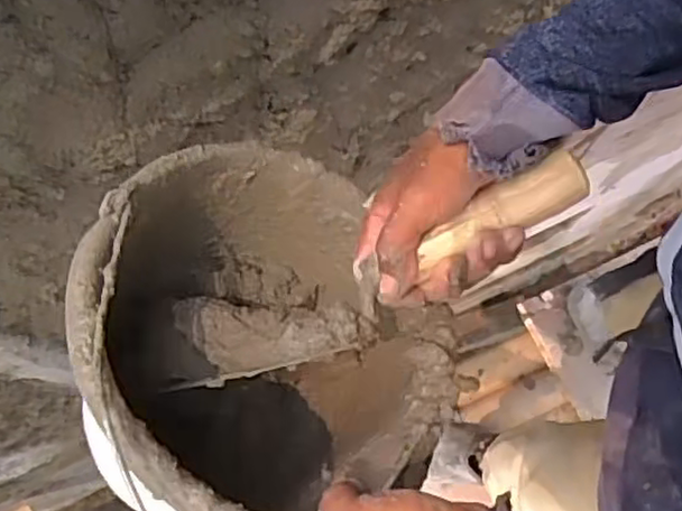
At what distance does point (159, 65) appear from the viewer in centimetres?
65.3

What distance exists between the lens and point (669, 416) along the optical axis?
0.522 metres

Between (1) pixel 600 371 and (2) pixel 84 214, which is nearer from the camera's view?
(2) pixel 84 214

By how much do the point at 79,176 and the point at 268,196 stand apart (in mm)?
330

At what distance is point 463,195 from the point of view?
1.308ft

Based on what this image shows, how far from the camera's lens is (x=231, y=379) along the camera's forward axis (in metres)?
0.413

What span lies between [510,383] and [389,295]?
38.59 inches

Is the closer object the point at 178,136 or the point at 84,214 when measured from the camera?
the point at 178,136

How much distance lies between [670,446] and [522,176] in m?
0.242

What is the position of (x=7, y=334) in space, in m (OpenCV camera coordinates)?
(-0.482, 0.113, 1.074)

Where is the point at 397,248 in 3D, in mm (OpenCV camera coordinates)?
(31, -4, 399)

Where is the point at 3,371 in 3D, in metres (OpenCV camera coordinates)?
(-0.557, 0.190, 1.232)

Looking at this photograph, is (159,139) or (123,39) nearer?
(123,39)

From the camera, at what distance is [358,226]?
525 mm

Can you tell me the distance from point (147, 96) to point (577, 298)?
882 mm

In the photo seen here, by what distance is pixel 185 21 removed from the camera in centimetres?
61.5

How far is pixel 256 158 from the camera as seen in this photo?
0.494 meters

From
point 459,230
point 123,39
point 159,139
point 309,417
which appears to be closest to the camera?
point 459,230

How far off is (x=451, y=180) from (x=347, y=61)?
0.426 metres

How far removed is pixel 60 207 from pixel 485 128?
1.894ft

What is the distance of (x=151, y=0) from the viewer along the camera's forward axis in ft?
1.867

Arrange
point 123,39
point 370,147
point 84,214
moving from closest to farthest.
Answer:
point 123,39 → point 84,214 → point 370,147

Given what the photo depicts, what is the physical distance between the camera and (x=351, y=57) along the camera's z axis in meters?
0.777
